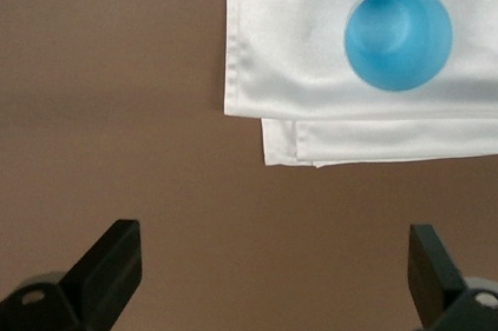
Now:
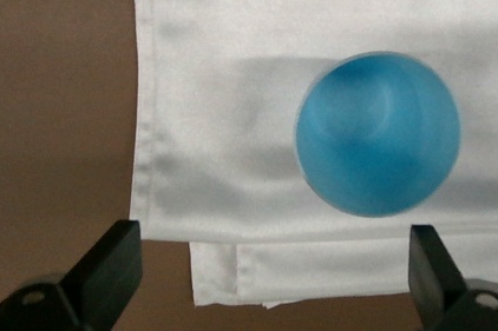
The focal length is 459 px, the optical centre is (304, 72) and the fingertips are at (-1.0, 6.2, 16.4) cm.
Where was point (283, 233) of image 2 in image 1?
[329, 114]
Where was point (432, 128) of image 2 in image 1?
[435, 41]
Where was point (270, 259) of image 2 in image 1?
[320, 132]
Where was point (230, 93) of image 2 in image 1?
[293, 15]
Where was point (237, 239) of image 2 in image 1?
[297, 117]
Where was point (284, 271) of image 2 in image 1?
[330, 140]
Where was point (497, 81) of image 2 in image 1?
[489, 8]
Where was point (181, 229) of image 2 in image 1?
[260, 108]
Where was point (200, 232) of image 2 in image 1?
[272, 111]
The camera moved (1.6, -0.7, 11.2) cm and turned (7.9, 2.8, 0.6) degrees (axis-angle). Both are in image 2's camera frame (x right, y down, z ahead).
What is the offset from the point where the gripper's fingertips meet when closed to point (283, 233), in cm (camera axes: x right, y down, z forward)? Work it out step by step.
Same point in image 1: (329, 114)
Lens distortion: small
Corrected for the turn = (329, 114) rotated by (-7.9, -2.8, -0.6) degrees = (308, 179)
Parallax in y = 179 - 233 = -54 px
Pixels from centre = 179 - 72 = 107 px
Depth = (focal length * move down - pixels from centre * move ahead) / parallax = (459 * (-0.7) - 107 * 11.2) / (-54) = (-321.3 - 1198.4) / (-54) = -1519.7 / (-54) = 28.1 cm
Right of the camera = (x - centre x) * depth / focal length = (283 - 304) * 28.1 / 459 = -1.3 cm
Down from the camera = (y - centre y) * depth / focal length = (233 - 72) * 28.1 / 459 = 9.9 cm
Offset = (right, down, depth) - fingertips = (-1.3, 9.9, 28.1) - (-1.0, 6.2, 16.4) = (-0.3, 3.7, 11.7) cm
Is that point where the fingertips would close? no
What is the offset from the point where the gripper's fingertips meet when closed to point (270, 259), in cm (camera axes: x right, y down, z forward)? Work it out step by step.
Same point in image 1: (320, 132)
Lens distortion: small
Corrected for the turn = (320, 132) rotated by (-7.9, -2.8, -0.6) degrees = (299, 198)
Parallax in y = 198 - 259 = -61 px
Pixels from centre = 198 - 72 = 126 px
Depth = (focal length * move down - pixels from centre * move ahead) / parallax = (459 * (-0.7) - 126 * 11.2) / (-61) = (-321.3 - 1411.2) / (-61) = -1732.5 / (-61) = 28.4 cm
Right of the camera = (x - centre x) * depth / focal length = (270 - 304) * 28.4 / 459 = -2.1 cm
Down from the camera = (y - centre y) * depth / focal length = (259 - 72) * 28.4 / 459 = 11.6 cm
Offset = (right, down, depth) - fingertips = (-2.1, 11.6, 28.4) - (-1.0, 6.2, 16.4) = (-1.1, 5.4, 12.0) cm
Is that point where the fingertips would close? no
